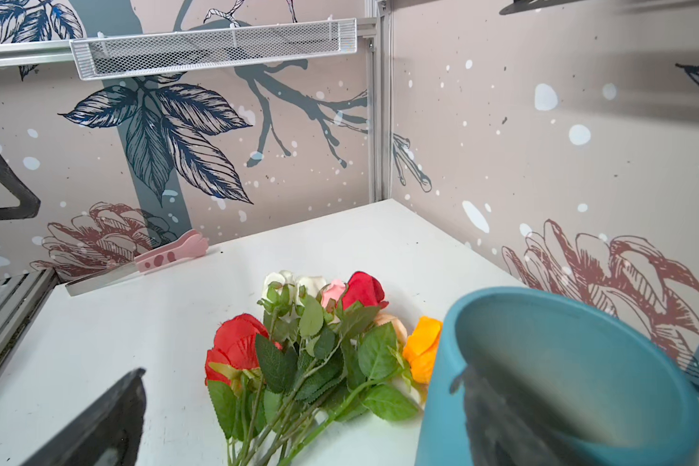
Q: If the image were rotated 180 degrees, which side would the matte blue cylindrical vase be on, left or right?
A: left
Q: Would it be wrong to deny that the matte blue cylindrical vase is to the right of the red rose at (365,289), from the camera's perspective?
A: yes
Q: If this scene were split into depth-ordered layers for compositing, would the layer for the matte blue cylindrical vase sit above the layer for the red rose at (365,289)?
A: yes
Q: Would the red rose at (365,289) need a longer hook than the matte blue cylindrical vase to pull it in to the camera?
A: yes
